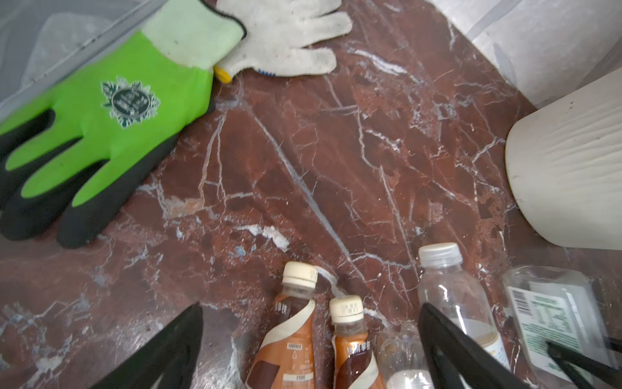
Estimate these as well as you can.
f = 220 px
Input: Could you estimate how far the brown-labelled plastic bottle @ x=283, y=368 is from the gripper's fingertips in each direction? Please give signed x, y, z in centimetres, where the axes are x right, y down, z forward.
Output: (-1.9, 7.1, 6.9)
